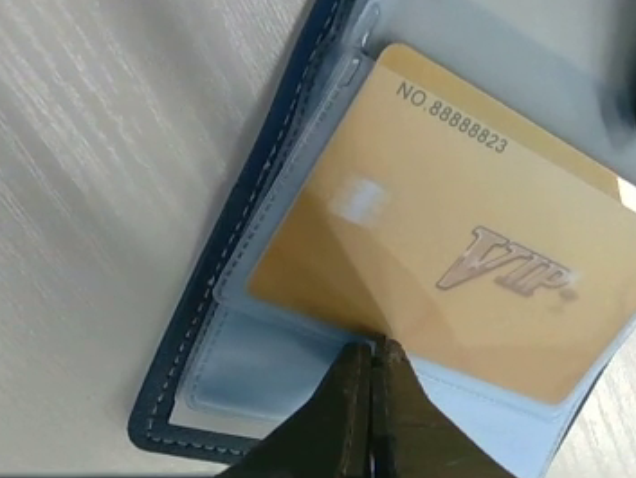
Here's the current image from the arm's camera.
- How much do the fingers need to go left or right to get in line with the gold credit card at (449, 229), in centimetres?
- Close to 1.5 cm to the right.
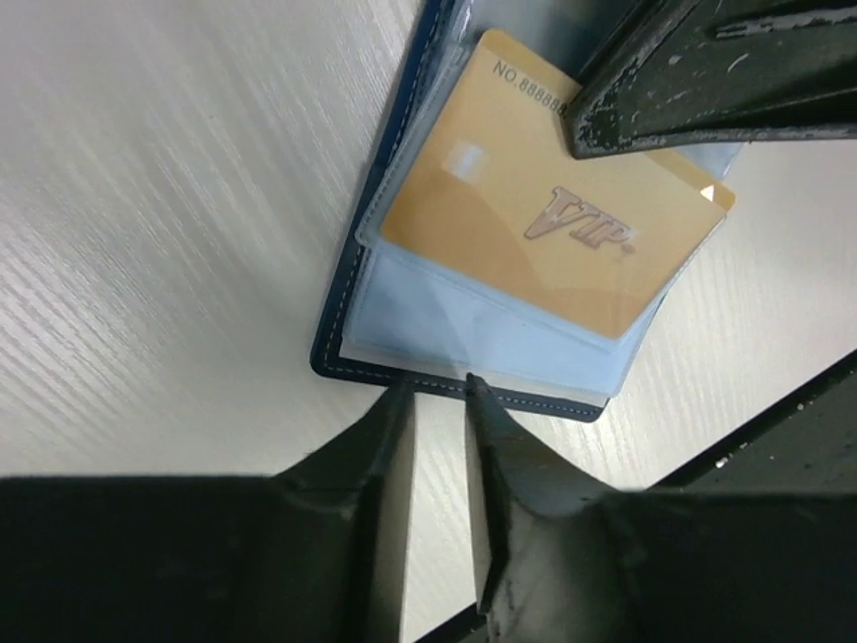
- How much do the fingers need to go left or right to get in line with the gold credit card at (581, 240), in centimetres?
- Close to 3.9 cm to the right.
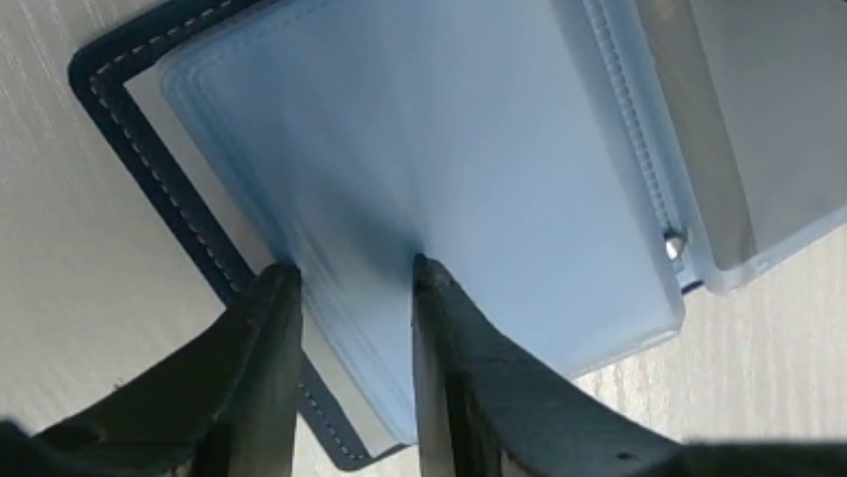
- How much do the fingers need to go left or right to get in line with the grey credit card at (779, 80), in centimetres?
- Close to 7.6 cm to the right.
